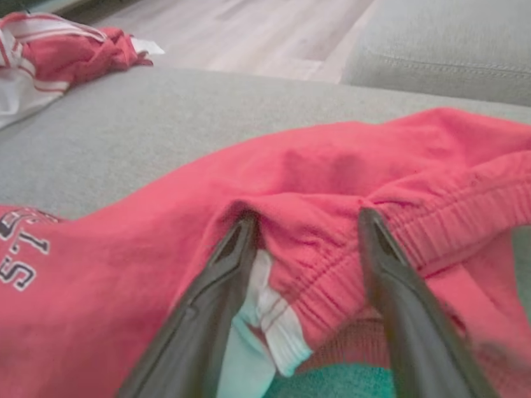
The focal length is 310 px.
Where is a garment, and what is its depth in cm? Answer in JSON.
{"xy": [6, 67], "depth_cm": 27.4}
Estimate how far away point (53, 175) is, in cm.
22.3
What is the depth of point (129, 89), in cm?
32.1
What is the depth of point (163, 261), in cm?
10.7
